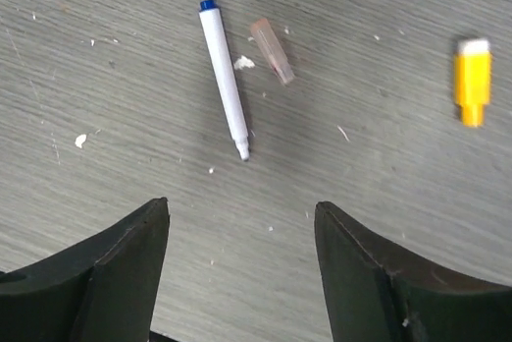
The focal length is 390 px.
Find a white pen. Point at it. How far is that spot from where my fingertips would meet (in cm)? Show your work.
Where the fingertips would meet: at (240, 207), depth ≈ 14.9 cm
White pen: at (210, 14), depth ≈ 18.8 cm
Ahead = object depth - fingertip depth = 18.8 - 14.9 = 3.9 cm
Right of the fingertips ≈ -1.5 cm
Down from the fingertips ≈ -8.9 cm
Straight-line distance = sqrt(ahead^2 + right^2 + down^2) = sqrt(3.9^2 + (-1.5)^2 + (-8.9)^2) = 9.8 cm
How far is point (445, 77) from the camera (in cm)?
19.2
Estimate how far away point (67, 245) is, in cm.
25.1
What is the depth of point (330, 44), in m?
0.194
